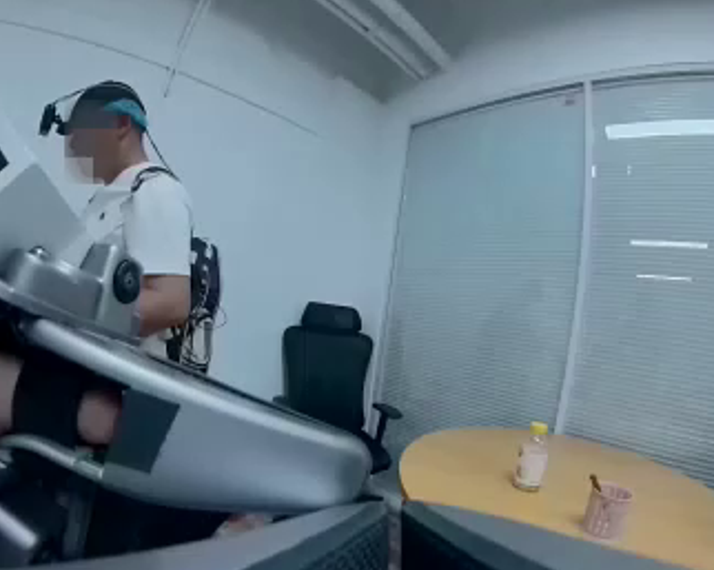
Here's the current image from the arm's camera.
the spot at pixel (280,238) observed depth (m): 1.87
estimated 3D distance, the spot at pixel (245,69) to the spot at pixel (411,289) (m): 1.56
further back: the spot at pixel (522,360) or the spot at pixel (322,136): spot at pixel (322,136)
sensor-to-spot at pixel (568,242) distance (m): 1.32
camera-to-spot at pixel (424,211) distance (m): 1.95
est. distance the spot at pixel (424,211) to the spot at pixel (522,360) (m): 1.02
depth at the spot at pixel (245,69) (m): 1.71
